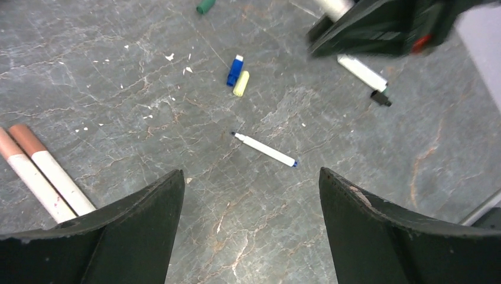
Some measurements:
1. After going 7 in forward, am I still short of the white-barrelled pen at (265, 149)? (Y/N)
N
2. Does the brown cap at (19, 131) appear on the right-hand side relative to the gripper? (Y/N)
N
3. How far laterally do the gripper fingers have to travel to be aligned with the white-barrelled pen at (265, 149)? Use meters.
0.016 m to the right.
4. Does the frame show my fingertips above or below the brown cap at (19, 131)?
The fingertips appear below the brown cap at (19, 131) in the frame.
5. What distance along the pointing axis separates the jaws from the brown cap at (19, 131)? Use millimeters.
68 mm ahead.
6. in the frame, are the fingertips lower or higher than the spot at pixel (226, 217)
In the frame, the fingertips appear higher than the spot at pixel (226, 217).
